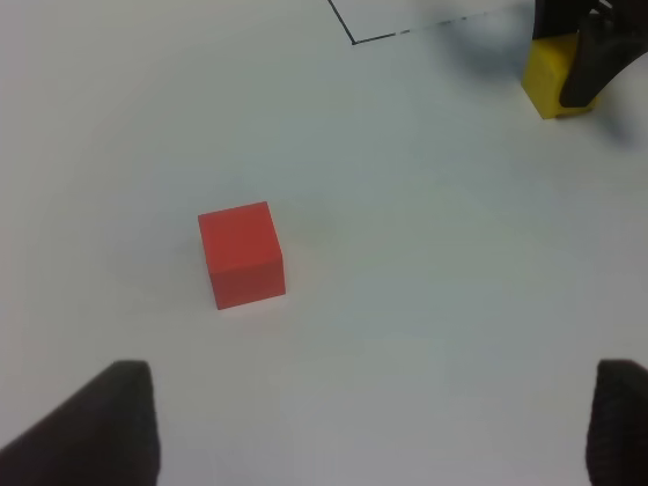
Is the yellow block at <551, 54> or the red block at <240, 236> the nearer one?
The red block

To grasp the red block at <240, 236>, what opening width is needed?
About 1.5 inches

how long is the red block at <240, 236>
About 2.1 inches

